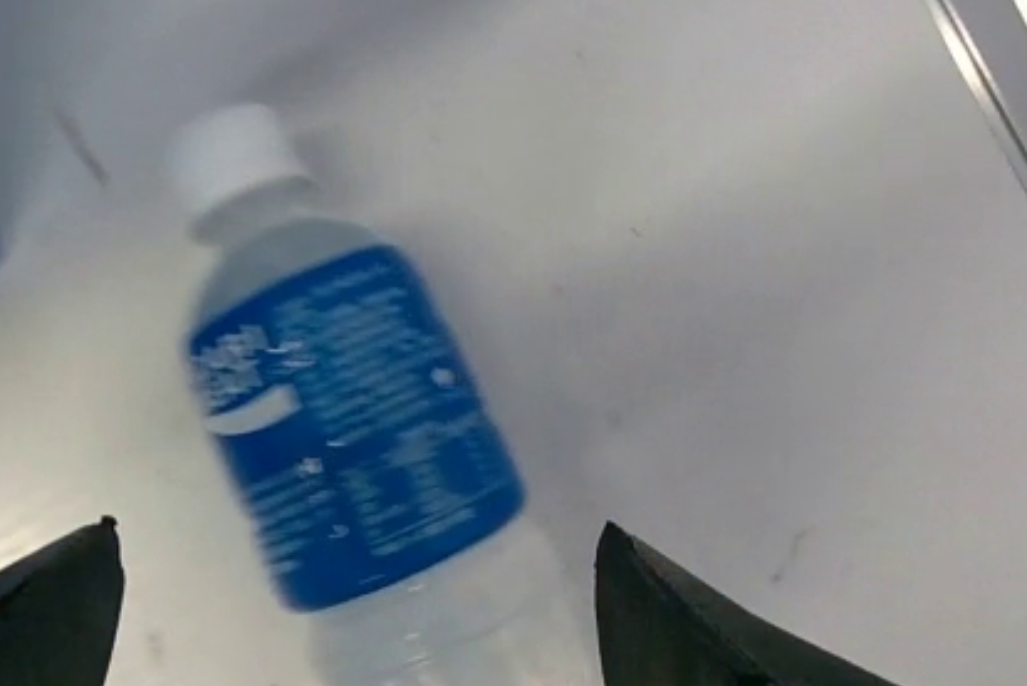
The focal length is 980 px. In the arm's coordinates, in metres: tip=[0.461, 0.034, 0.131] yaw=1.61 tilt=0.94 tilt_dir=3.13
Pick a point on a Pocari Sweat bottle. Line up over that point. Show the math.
Pocari Sweat bottle: at (372, 466)
Going straight down, the gripper lands at: (346, 534)
Error right in the picture: about 0.005 m
Error up in the picture: about 0.014 m
Picture right, in the arm's axes = (cos(yaw), sin(yaw)) = (cos(1.61), sin(1.61)) = (-0.039, 0.999)
Picture up, in the arm's axes = (-sin(yaw), cos(yaw)) = (-0.999, -0.039)
Move = error right * picture right + error up * picture up = 0.005 * (-0.039, 0.999) + 0.014 * (-0.999, -0.039) = (-0.014, 0.004) m
Target = tip + move = (0.461, 0.034) + (-0.014, 0.004) = (0.447, 0.038) m
Distance to move = sqrt((-0.014)^2 + 0.004^2) = 0.015 m
Lined up before moving (within 0.02 m)? 0.015 < 0.02, so yes
